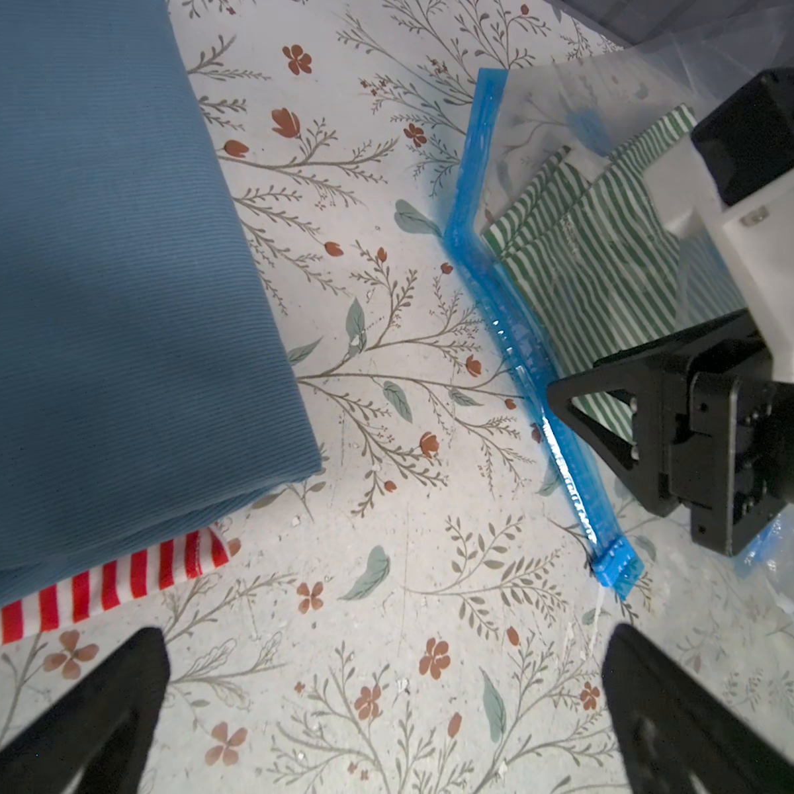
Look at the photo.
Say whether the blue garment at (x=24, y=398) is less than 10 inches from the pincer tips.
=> yes
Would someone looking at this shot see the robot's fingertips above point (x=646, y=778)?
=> yes
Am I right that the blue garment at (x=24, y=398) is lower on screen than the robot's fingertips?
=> no
